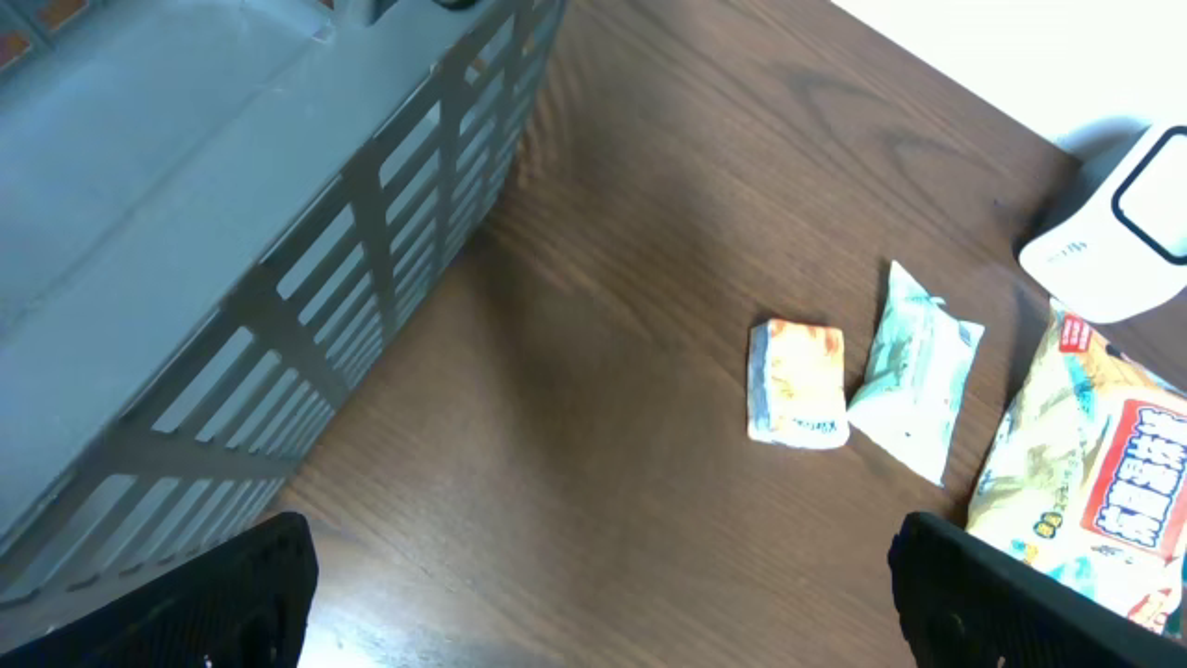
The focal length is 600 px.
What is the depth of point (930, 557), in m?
0.084
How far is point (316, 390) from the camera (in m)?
0.218
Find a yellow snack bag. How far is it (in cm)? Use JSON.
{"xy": [1078, 507], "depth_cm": 34.7}
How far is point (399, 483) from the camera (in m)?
0.324
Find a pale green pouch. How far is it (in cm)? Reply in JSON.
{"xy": [904, 407], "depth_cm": 36.3}
